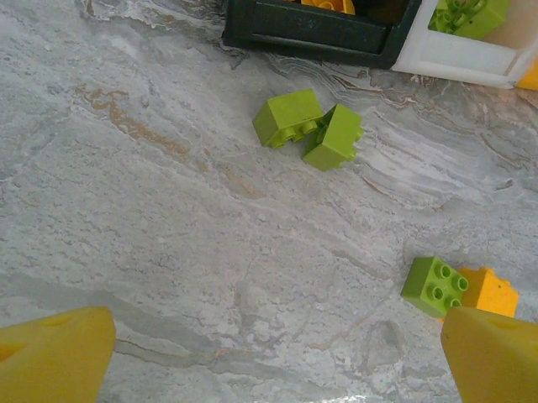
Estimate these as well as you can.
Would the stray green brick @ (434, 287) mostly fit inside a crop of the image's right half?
yes

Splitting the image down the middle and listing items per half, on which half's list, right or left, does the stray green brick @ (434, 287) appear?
right

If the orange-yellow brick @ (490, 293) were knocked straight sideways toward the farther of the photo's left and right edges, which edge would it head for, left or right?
left

